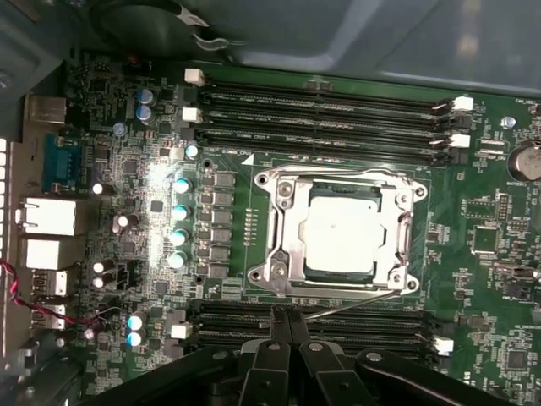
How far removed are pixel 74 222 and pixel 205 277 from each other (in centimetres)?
7.5

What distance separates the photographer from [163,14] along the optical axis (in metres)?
0.145

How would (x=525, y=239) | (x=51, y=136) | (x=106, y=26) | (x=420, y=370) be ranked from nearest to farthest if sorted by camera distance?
1. (x=420, y=370)
2. (x=106, y=26)
3. (x=51, y=136)
4. (x=525, y=239)

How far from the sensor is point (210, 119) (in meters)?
0.187

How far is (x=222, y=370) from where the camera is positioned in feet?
0.337

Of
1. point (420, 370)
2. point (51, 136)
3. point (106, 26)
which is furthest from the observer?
point (51, 136)

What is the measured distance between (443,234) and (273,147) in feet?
0.385

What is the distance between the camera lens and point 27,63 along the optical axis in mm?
127

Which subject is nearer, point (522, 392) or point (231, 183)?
point (231, 183)

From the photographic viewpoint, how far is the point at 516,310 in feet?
0.692

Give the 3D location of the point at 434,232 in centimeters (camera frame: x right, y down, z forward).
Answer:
(10.2, 1.4, 20.5)

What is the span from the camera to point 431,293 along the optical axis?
206 millimetres

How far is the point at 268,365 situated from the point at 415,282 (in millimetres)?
139

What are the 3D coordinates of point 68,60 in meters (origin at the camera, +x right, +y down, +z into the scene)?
(-0.088, -0.065, 0.145)

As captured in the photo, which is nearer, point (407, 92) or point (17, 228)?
point (17, 228)

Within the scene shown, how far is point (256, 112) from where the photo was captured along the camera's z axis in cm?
19.2

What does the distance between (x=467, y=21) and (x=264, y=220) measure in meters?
0.133

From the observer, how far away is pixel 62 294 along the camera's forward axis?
0.578 ft

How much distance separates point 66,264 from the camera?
0.170 m

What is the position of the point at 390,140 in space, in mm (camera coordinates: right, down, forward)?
(73, -41, 198)

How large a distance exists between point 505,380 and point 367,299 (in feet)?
0.352

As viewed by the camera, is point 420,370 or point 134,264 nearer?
point 420,370

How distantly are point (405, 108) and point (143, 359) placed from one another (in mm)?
214
